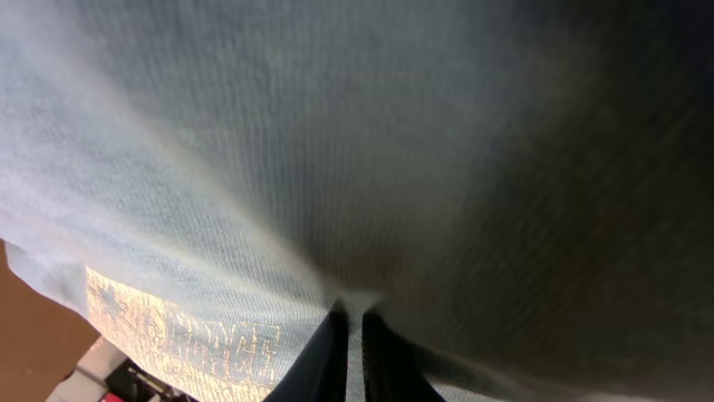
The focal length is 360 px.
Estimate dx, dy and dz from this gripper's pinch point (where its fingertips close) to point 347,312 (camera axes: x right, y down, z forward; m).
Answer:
(-0.002, -0.004, 0.004)

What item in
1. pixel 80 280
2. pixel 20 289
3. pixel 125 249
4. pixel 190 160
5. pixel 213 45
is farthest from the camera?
pixel 20 289

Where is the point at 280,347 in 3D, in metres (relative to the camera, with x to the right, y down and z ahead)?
(-0.023, 0.047, 0.115)

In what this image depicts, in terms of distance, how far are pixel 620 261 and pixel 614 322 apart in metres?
0.014

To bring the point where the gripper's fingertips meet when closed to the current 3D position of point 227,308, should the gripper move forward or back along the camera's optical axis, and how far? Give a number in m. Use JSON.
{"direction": "forward", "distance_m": 0.021}

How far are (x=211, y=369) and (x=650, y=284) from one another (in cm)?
13.2

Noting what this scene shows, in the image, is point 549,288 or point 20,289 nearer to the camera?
point 549,288

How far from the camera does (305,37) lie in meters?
0.058

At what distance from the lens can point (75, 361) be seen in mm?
737

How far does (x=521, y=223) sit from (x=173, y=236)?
8.9 cm

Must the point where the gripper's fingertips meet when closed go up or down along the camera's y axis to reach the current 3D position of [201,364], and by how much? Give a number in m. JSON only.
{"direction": "down", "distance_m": 0.025}

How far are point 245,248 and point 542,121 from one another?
74 mm

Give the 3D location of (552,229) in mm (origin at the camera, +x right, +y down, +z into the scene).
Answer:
(35, 5, 64)

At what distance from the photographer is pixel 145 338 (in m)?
0.137

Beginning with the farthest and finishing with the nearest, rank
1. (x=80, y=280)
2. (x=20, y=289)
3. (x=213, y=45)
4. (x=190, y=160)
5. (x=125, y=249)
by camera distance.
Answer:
(x=20, y=289), (x=80, y=280), (x=125, y=249), (x=190, y=160), (x=213, y=45)

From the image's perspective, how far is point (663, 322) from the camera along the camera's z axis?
0.209 feet

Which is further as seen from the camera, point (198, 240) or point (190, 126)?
point (198, 240)

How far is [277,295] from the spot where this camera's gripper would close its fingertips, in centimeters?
2.4

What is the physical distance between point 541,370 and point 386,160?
0.062 m

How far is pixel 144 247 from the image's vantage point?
4.32 inches

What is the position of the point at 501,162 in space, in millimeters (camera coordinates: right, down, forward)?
(25, -6, 61)

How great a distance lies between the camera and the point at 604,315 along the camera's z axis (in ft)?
0.223

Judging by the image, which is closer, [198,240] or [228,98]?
[228,98]

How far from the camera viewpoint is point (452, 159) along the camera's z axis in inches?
2.51

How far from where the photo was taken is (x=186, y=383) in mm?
138

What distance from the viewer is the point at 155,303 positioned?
130 millimetres
